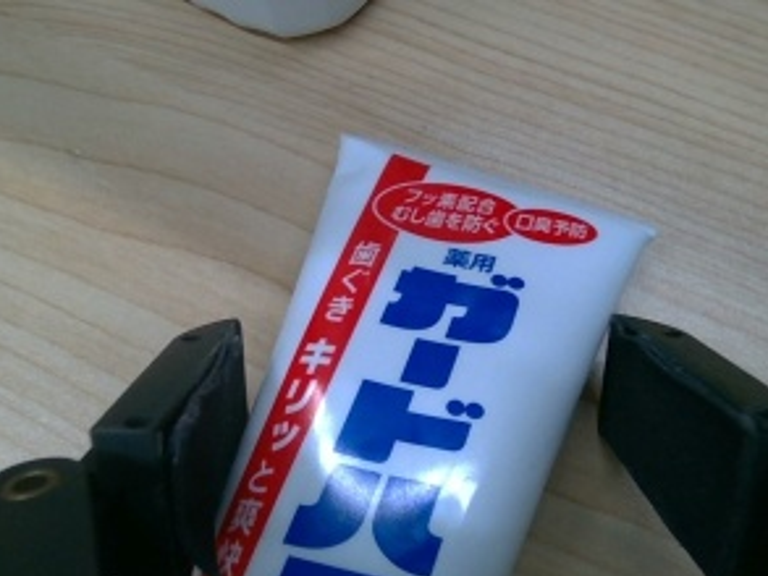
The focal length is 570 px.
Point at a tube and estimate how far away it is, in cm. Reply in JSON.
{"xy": [441, 325], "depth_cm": 9.5}
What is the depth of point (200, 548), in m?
0.07
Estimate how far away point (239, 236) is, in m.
0.12
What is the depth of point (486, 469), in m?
0.09
